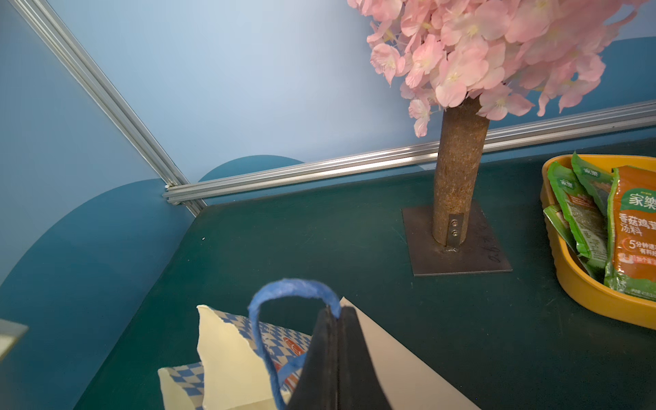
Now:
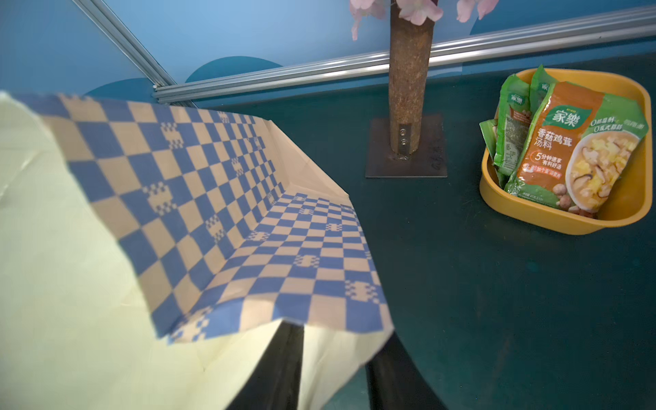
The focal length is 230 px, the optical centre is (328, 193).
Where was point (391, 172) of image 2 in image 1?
[442, 267]
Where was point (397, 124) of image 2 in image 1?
[447, 214]
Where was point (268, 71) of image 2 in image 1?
[288, 168]
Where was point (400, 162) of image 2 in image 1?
[450, 255]
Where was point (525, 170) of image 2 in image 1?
[623, 261]
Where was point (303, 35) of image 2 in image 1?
[327, 135]
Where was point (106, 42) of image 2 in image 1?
[127, 147]
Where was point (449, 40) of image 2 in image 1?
hidden
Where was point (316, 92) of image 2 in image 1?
[335, 184]
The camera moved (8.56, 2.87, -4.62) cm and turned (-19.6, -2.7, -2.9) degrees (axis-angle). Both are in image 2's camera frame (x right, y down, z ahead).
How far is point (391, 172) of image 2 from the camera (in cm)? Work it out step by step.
In image 1: (442, 267)
Lens distortion: small
Without the rotation = (442, 267) rotated by (19.6, 2.7, 2.9) degrees = (448, 192)
Shift in x = 448 − 391 = 57 px
Pixels from centre = 448 − 328 = 120 px
Depth = (focal length × move right − pixels from centre × move ahead) ÷ shift = (230 × 8.56 − 120 × (-4.62)) ÷ 57 = (1968.8 − (-554.4)) ÷ 57 = 2523.2 ÷ 57 = 44.3 cm
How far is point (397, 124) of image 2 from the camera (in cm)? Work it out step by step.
In image 1: (447, 214)
Lens distortion: small
Without the rotation = (447, 214) rotated by (19.6, 2.7, 2.9) degrees = (465, 140)
Shift in x = 465 − 397 = 68 px
Pixels from centre = 465 − 328 = 137 px
Depth = (focal length × move right − pixels from centre × move ahead) ÷ shift = (230 × 8.56 − 137 × (-4.62)) ÷ 68 = (1968.8 − (-632.94)) ÷ 68 = 2601.74 ÷ 68 = 38.3 cm
